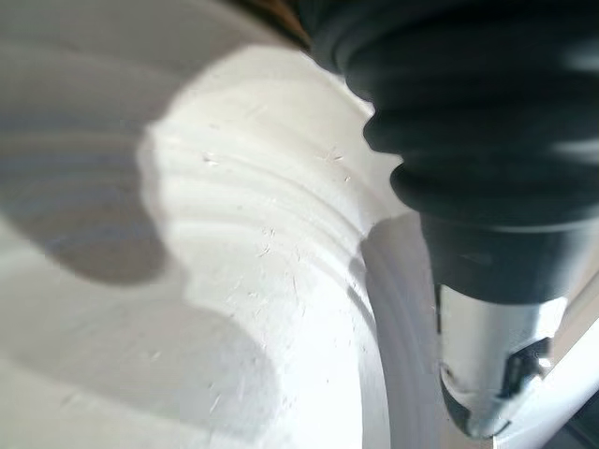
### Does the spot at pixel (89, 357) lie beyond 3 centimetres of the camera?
Yep

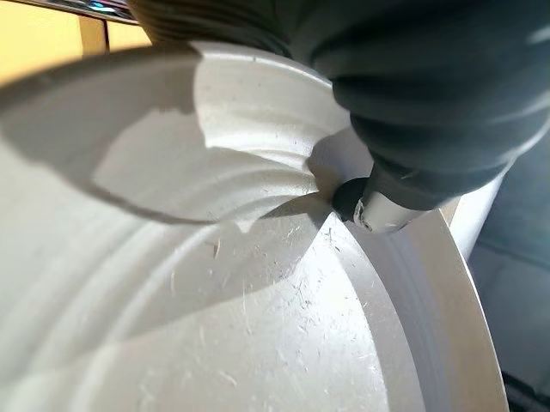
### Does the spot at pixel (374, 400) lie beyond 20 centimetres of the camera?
Nope

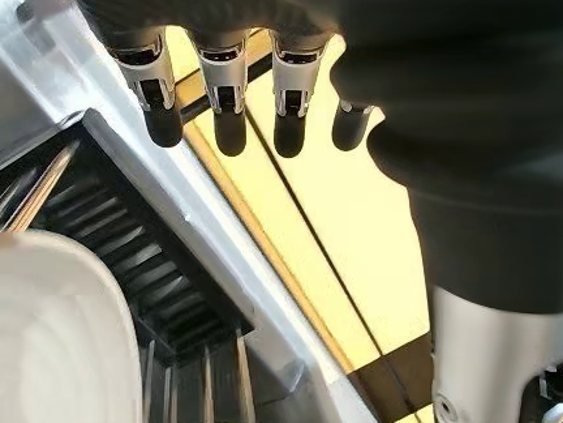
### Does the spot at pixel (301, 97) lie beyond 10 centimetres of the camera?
Yep

